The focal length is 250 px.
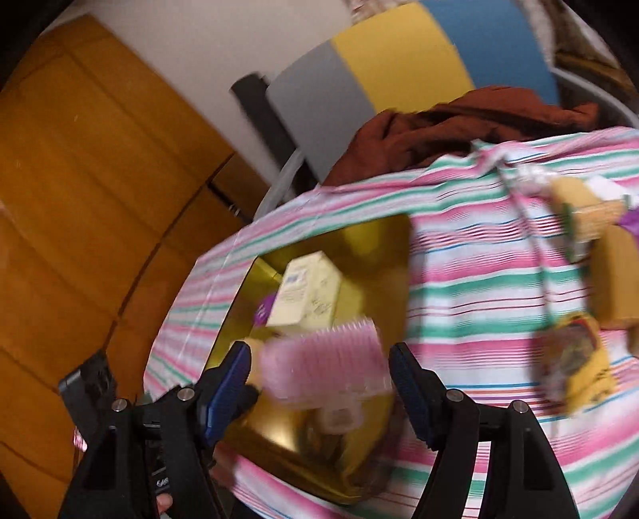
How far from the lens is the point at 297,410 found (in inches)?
9.83

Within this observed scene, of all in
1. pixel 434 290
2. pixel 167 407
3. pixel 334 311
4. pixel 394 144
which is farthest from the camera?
pixel 394 144

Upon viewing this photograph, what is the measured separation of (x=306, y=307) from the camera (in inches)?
10.50

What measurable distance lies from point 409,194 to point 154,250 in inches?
37.96

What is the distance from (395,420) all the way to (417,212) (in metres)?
0.262

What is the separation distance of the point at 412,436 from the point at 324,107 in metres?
1.006

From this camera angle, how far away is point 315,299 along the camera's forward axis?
0.279m

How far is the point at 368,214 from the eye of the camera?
37.7 cm

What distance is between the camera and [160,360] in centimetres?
58.7

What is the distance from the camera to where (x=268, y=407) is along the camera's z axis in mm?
275

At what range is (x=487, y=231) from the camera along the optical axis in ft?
0.733

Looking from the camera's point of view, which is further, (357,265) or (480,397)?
(357,265)

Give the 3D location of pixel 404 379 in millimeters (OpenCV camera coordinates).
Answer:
(35, 40, 89)

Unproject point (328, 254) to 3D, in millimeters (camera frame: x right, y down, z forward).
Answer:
(14, -35, 346)

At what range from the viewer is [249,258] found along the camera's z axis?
0.561 meters

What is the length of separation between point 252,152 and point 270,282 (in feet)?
4.056
